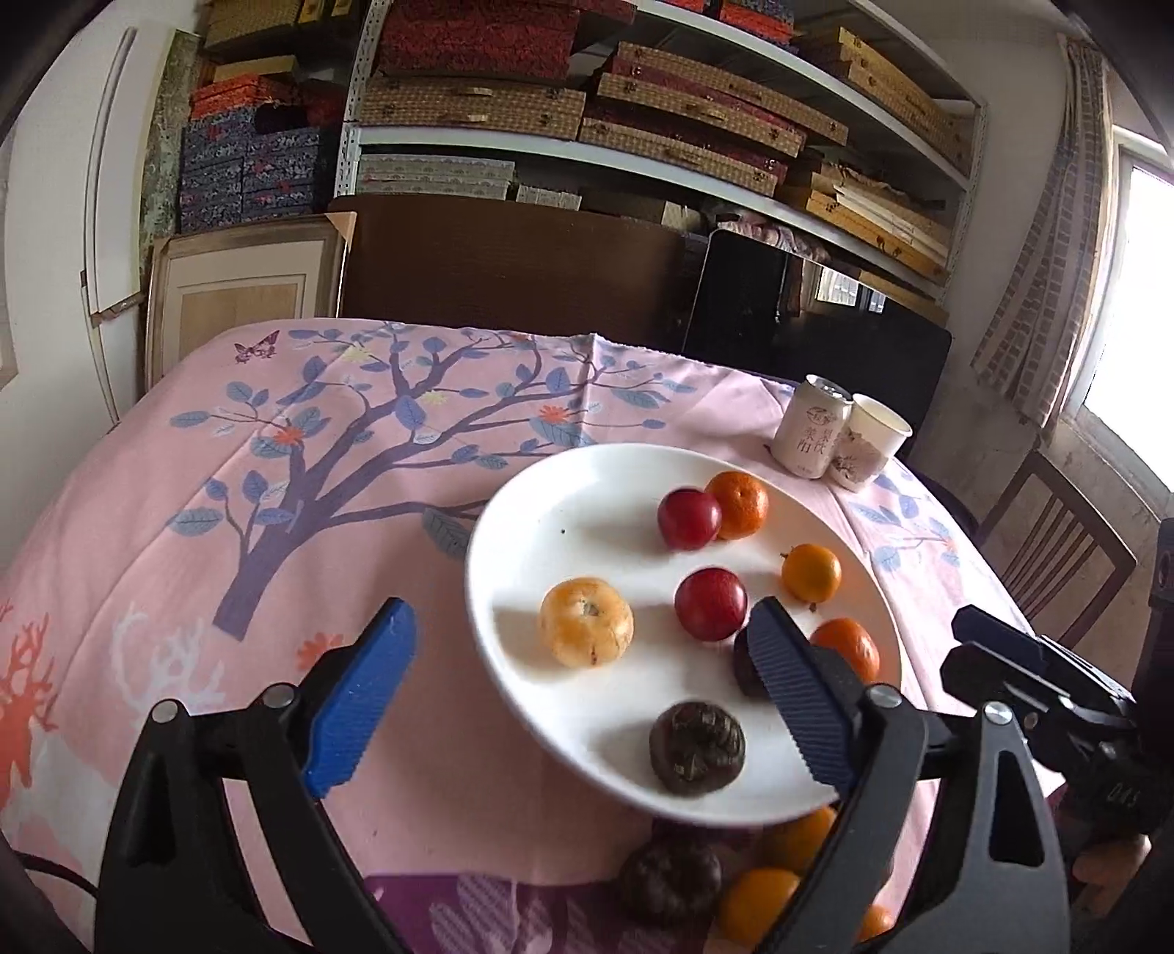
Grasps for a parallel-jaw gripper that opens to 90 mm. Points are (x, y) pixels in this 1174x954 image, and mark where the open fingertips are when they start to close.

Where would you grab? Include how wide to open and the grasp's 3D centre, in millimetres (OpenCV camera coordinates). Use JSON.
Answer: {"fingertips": [[516, 621], [643, 660]], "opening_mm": 64, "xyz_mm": [-1, 75, 206]}

